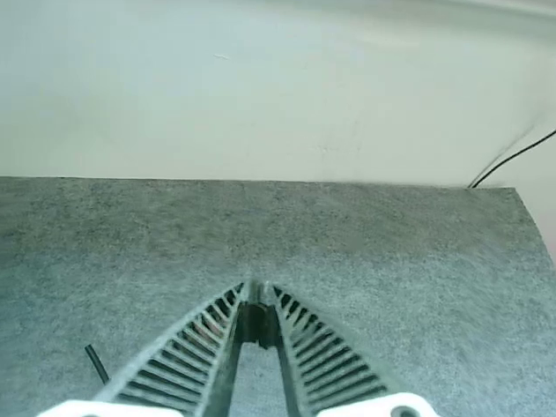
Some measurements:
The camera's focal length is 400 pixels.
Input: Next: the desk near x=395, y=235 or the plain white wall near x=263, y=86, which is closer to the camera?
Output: plain white wall
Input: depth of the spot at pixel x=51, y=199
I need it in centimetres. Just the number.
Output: 39.2
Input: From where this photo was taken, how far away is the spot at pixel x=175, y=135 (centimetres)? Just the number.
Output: 37.7
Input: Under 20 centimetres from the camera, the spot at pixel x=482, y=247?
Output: no
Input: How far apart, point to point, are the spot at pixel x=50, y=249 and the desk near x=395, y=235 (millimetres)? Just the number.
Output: 335
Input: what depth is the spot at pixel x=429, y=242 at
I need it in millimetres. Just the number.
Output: 426
